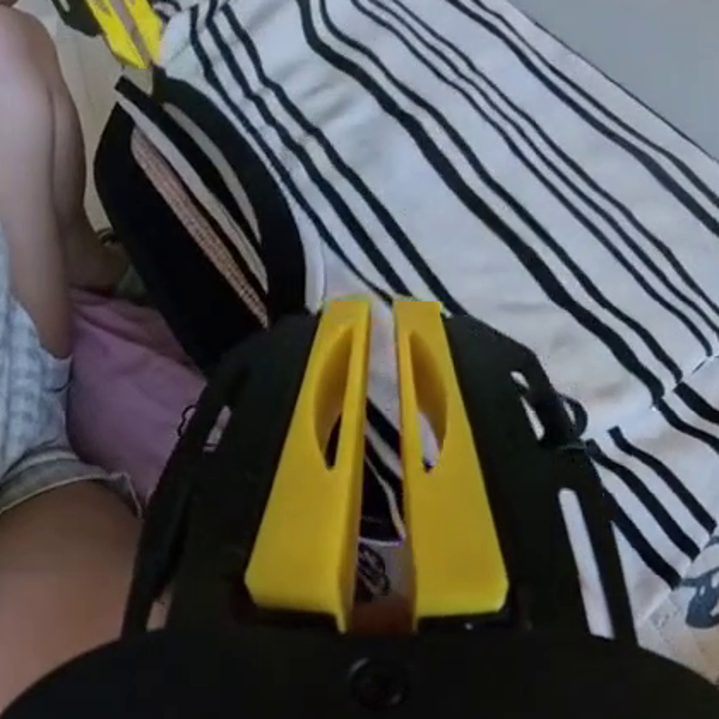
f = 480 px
When pixel (252, 570) and pixel (644, 536) are compared by distance to the camera, the closer is pixel (252, 570).
The distance from the camera to pixel (591, 343) is 260 mm.
Comparing pixel (593, 442) and pixel (315, 490), the smaller distance from the camera belongs to pixel (315, 490).
The estimated depth of pixel (548, 545) from the camera is 65 mm.
Pixel (516, 546) has a depth from the camera of 66 mm.
